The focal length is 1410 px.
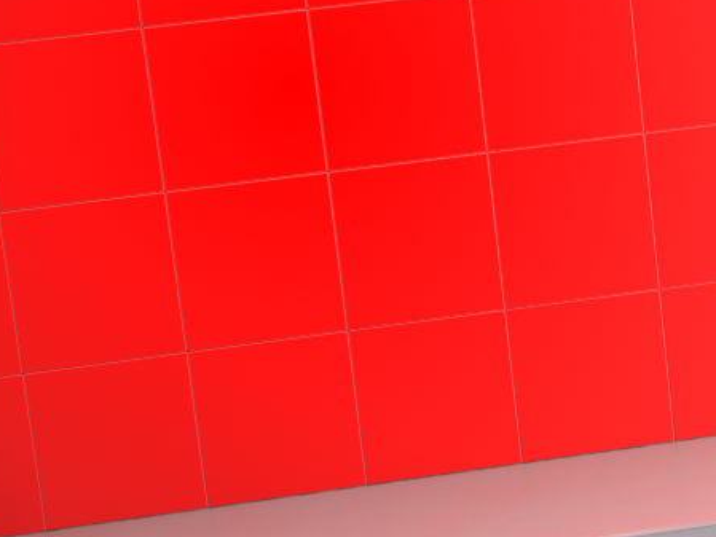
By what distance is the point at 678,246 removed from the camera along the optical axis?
4443 millimetres

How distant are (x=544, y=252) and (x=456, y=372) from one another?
1.53 feet

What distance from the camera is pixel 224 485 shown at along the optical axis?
447 centimetres

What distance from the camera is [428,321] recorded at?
4436mm

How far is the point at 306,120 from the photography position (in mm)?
4336

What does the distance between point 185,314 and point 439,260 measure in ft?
2.63

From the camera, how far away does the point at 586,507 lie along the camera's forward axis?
3.99 metres

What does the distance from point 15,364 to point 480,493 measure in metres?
1.47

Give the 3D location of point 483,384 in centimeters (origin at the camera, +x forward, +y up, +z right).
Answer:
(447, -37, 40)

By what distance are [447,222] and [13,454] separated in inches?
59.6

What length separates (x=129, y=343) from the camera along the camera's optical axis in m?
4.40

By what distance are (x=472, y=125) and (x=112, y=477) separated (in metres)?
1.56

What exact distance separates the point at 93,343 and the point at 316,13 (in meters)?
1.22

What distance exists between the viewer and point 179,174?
434 cm

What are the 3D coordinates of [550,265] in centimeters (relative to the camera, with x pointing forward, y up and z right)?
(443, 1, 61)

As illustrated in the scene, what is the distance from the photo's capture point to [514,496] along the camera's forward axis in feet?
13.7

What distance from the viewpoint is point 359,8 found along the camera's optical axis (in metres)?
4.30

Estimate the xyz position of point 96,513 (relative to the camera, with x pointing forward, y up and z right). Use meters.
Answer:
(4.46, -0.76, -0.81)
